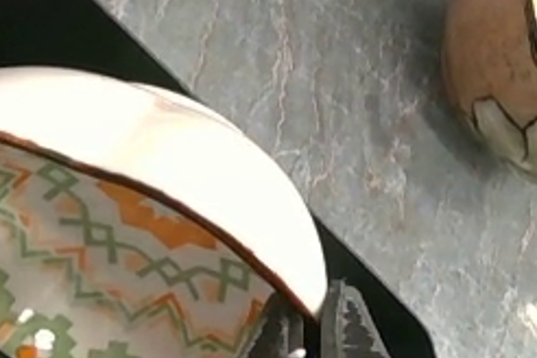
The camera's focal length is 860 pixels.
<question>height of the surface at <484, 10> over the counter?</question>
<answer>45 mm</answer>
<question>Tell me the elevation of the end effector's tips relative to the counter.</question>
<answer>101 mm</answer>
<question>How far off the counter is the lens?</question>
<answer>211 mm</answer>
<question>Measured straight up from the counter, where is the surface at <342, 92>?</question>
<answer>0 mm</answer>
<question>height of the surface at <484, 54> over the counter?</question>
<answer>41 mm</answer>
